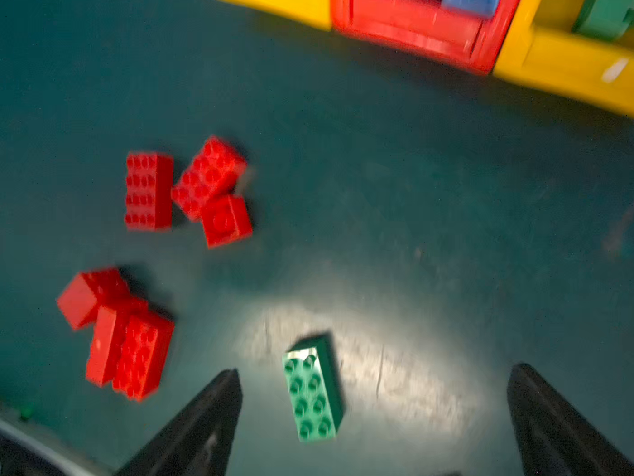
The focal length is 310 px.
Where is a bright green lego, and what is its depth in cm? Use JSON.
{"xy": [308, 366], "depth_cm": 24.3}
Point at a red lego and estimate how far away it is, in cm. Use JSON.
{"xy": [148, 168], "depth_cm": 27.5}
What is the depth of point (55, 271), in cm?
32.4
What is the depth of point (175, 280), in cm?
29.3
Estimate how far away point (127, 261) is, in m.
0.304
